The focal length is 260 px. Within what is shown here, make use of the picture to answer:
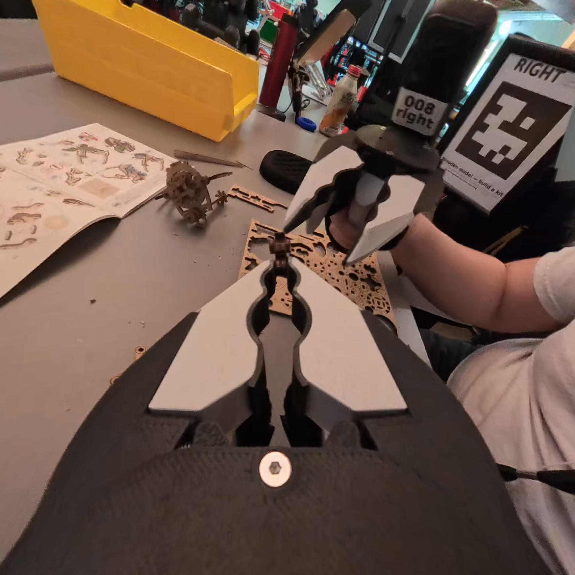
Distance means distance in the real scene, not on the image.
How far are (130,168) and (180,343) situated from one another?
32.1 centimetres

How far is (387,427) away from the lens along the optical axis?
0.202ft

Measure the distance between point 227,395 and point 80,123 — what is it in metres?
0.447

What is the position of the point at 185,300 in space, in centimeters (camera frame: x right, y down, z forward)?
(-8.7, 1.0, 22.3)

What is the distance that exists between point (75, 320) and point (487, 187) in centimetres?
83.1

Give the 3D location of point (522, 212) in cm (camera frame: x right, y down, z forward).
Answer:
(86.8, -28.2, 99.3)

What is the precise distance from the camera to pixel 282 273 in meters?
0.136

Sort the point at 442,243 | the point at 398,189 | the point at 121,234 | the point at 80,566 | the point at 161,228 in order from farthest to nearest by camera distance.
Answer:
the point at 442,243 → the point at 161,228 → the point at 121,234 → the point at 398,189 → the point at 80,566

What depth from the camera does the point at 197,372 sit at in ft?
0.241

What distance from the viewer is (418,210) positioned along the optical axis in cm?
18.0

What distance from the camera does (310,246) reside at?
0.333 metres

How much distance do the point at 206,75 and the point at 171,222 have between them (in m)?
0.257

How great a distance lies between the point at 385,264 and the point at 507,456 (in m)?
0.244

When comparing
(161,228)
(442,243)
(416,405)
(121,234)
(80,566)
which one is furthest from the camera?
(442,243)

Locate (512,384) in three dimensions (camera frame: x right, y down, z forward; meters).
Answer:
(0.251, 0.108, 0.302)

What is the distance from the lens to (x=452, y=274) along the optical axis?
341 mm

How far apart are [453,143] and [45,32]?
0.842 meters

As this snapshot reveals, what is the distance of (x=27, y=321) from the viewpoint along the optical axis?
0.554 feet

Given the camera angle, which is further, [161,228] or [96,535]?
[161,228]

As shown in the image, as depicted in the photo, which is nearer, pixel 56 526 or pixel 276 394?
pixel 56 526

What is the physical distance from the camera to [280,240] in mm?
144

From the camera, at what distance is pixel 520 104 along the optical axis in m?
0.573
